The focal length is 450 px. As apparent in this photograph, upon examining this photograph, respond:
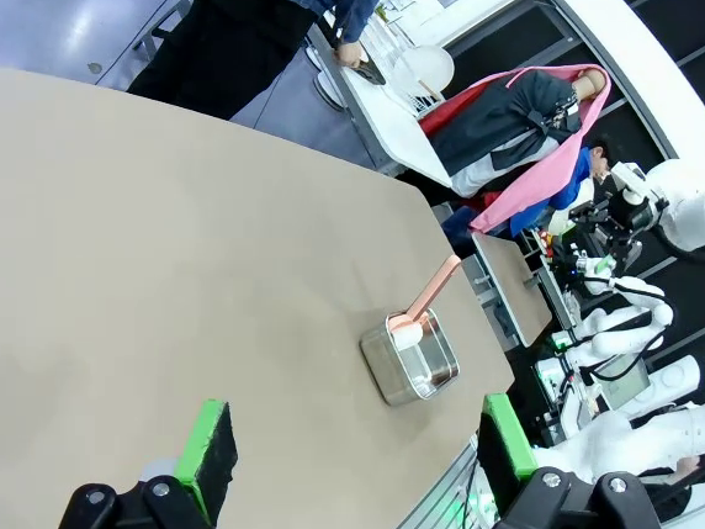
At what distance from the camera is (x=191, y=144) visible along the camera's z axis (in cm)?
53.0

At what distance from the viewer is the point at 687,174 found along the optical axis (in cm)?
70.4

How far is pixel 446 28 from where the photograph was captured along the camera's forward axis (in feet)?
16.25

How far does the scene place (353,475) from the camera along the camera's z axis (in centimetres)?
46.6

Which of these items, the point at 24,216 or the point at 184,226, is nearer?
the point at 24,216

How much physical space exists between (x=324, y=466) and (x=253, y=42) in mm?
950

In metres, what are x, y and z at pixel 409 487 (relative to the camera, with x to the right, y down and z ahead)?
(0.075, 0.290, 0.532)

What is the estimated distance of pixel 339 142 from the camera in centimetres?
321.1

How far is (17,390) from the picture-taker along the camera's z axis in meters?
0.24

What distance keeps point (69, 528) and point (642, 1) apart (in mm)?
5496

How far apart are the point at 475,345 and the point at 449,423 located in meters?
0.31

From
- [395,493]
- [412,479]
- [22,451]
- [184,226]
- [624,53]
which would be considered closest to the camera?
[22,451]

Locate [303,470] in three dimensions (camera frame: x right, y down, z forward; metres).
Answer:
(-0.049, 0.206, 0.414)

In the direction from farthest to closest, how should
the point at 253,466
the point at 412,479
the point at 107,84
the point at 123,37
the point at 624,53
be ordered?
the point at 624,53 > the point at 123,37 > the point at 107,84 > the point at 412,479 > the point at 253,466

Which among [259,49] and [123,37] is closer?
[259,49]

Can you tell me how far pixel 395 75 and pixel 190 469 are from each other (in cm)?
192.4

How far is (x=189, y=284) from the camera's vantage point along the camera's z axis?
42.3cm

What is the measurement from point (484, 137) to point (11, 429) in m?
2.00

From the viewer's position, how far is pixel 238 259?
50.0 centimetres

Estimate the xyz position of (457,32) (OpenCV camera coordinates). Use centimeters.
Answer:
(130.1, -288.3, 495.0)

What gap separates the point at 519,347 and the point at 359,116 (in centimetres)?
124.8

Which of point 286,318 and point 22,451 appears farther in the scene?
point 286,318

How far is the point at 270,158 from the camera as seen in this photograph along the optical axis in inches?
26.51
